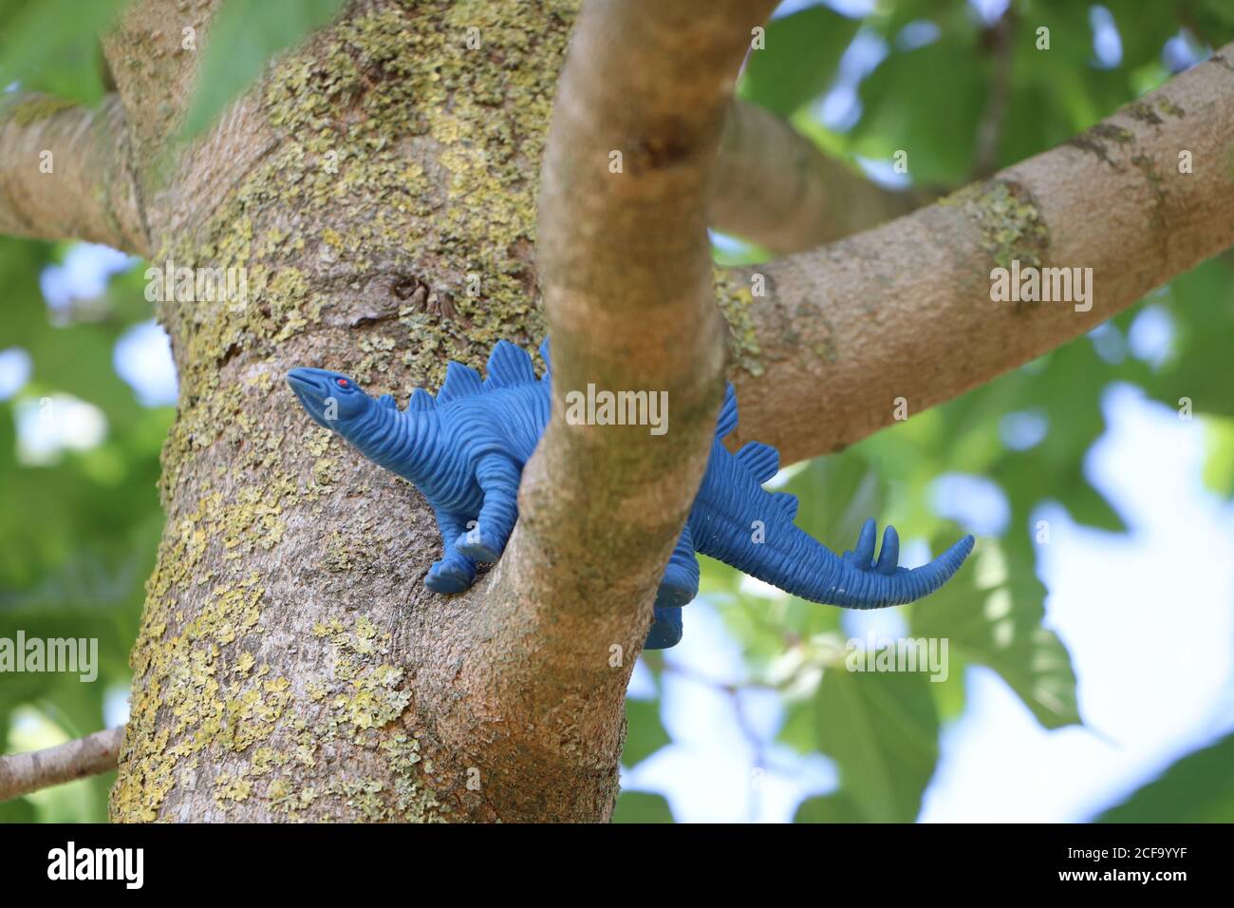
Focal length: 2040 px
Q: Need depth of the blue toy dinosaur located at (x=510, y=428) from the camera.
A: Looks like 49.1 cm.
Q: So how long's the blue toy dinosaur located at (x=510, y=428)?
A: Looks like 16.5 cm.
